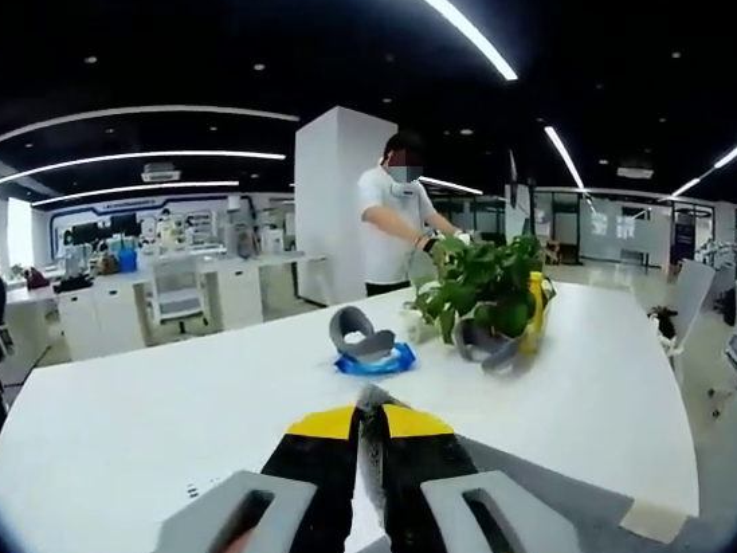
The person near x=396, y=219 vs the spot at pixel x=534, y=418, which is nearer the lens? Return JSON.
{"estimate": "spot at pixel x=534, y=418"}

Tell me the distance from the viewpoint to the potted plant near x=486, y=293. (in m) Return JSON.
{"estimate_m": 0.63}

What's the distance to the spot at pixel x=261, y=309 from the camera position, in m? Return JSON.
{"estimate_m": 2.58}

What depth would a depth sensor at the camera report for the spot at pixel x=559, y=138, in m? Return JSON.
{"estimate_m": 3.37}

Between the spot at pixel x=168, y=290 and the spot at pixel x=216, y=200, which is further from where the shot was taken? Return JSON.
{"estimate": "spot at pixel x=216, y=200"}

For my depth test, please say which of the spot at pixel x=423, y=46 and the spot at pixel x=258, y=172 is the farther object. Return JSON.
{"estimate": "spot at pixel x=258, y=172"}

